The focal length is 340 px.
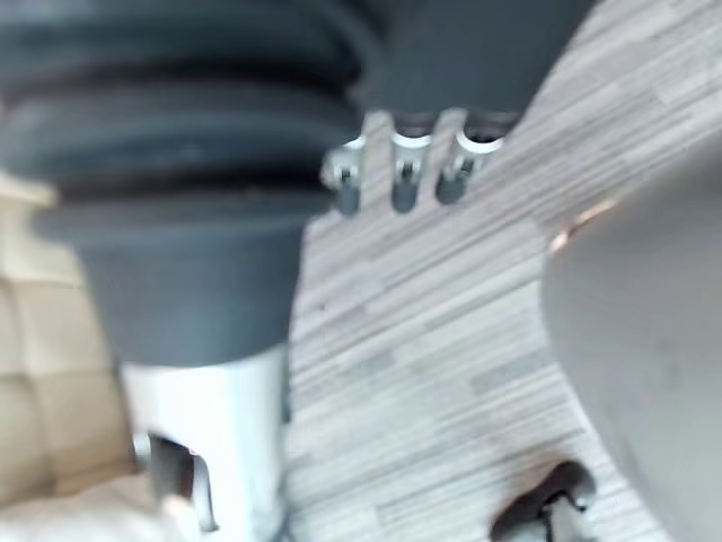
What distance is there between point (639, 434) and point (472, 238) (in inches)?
18.89

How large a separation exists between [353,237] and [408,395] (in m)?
0.30

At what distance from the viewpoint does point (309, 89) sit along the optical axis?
2.10 inches

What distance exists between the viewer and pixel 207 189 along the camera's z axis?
7.1 cm

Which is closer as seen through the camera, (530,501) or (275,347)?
(275,347)

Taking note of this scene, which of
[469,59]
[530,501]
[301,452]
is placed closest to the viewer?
[469,59]

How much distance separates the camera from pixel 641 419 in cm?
12.2

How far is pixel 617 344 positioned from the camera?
130mm

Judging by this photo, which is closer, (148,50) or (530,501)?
(148,50)

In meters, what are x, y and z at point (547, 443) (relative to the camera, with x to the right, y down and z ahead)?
(0.288, 0.233, 0.497)

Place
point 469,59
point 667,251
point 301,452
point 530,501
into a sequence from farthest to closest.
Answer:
point 301,452
point 530,501
point 667,251
point 469,59

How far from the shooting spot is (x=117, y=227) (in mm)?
80

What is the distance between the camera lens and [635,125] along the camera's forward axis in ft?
1.70

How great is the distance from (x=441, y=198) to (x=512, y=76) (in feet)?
0.34

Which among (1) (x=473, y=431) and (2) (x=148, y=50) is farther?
(1) (x=473, y=431)

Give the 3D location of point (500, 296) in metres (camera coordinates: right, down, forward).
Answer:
(0.239, 0.020, 0.546)

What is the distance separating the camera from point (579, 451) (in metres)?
0.48

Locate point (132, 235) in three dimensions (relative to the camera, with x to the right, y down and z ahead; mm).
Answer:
(-53, -12, 82)

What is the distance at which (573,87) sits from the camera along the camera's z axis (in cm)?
55.7

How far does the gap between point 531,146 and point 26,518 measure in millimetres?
882

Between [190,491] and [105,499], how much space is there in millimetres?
473

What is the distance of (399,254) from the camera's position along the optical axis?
611mm

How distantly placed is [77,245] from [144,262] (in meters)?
0.02
